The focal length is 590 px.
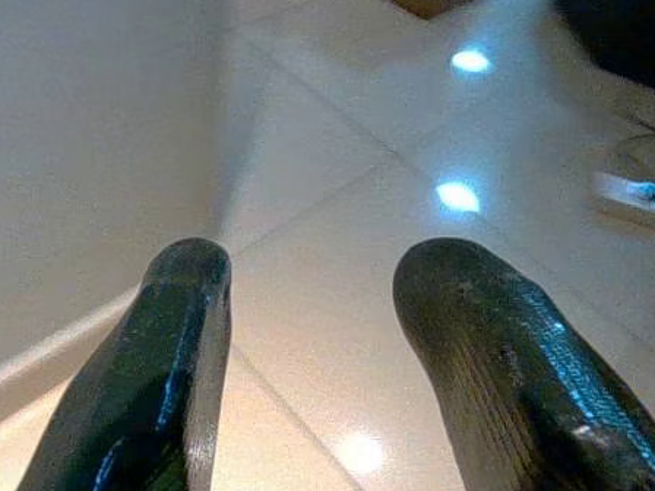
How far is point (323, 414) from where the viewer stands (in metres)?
0.800

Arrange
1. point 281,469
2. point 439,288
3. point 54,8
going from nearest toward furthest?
point 439,288
point 54,8
point 281,469

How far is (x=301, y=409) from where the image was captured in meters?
0.798

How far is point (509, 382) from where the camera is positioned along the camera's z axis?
6.8 cm

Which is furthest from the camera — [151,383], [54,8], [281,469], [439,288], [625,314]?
[625,314]

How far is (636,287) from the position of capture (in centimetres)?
100.4

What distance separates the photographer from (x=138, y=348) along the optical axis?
66 millimetres

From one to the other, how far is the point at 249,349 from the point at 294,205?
259 mm

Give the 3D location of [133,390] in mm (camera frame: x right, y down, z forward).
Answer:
(-20, 15, 61)

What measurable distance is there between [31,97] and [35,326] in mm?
323

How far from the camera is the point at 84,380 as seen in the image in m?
0.065

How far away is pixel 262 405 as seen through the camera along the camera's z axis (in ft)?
2.589

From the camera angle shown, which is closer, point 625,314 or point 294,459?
point 294,459

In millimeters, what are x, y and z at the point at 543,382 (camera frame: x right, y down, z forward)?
(23, 15, 66)

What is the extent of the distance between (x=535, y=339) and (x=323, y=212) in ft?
2.947

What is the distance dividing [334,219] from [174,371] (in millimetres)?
901

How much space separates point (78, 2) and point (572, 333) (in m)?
0.469

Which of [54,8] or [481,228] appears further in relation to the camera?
[481,228]

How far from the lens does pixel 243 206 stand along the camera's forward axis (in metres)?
0.939

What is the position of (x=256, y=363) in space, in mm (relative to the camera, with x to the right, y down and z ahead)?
(-99, 162, 816)

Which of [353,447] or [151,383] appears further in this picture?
[353,447]

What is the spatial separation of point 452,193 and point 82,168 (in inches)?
26.42

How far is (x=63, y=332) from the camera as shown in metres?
0.717
